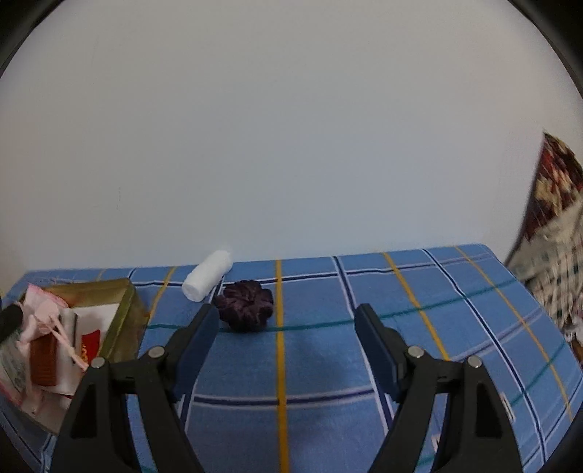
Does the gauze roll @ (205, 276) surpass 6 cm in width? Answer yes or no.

No.

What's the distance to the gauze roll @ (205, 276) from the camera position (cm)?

25.5 cm.

